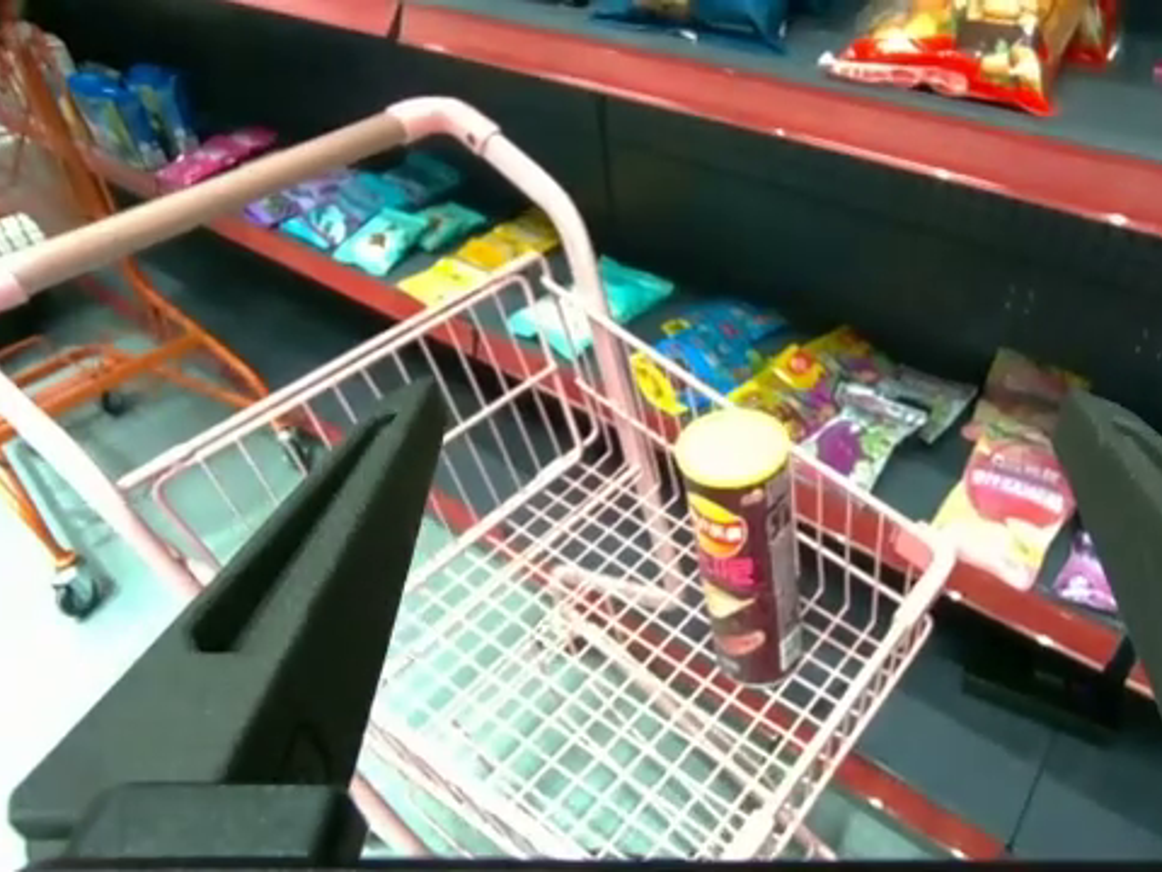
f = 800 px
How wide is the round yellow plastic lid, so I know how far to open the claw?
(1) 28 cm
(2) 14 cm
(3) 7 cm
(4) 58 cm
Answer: (3)
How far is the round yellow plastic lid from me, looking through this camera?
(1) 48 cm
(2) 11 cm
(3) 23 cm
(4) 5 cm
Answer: (1)
